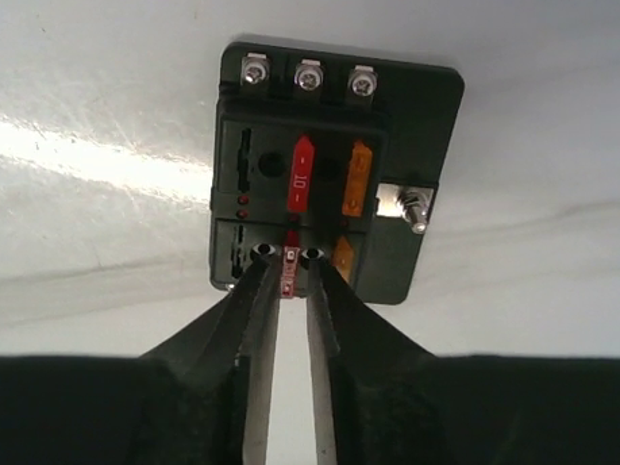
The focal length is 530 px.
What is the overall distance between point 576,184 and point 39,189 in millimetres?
177

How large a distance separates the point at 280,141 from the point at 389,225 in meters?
0.050

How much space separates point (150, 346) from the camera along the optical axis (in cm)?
20.9

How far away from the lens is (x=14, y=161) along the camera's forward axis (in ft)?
0.545

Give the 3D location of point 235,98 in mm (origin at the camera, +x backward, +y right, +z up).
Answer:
(-147, -21, 38)

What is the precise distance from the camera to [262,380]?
0.351 feet

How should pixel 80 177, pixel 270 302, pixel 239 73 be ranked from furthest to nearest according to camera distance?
pixel 80 177 > pixel 239 73 > pixel 270 302

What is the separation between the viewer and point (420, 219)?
170mm

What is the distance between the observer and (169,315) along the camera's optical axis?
201mm

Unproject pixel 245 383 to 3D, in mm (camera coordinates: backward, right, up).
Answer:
(-73, -9, -20)

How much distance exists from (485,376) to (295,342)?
17.9 centimetres

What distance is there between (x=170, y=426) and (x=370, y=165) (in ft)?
0.382

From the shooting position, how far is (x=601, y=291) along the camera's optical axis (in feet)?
0.653

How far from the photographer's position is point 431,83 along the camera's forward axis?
0.151m

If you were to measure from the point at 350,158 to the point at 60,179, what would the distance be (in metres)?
0.094

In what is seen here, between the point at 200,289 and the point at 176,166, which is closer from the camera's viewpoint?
the point at 176,166

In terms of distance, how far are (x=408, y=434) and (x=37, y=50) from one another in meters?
0.152

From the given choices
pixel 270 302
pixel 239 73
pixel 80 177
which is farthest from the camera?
pixel 80 177

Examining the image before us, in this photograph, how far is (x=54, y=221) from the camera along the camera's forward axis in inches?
7.01

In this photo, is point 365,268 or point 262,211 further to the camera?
point 365,268

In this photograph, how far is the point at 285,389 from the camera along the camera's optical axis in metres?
0.222

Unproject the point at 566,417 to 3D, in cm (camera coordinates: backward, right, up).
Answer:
(-3.2, 1.5, -1.1)

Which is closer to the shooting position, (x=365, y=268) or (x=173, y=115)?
(x=173, y=115)
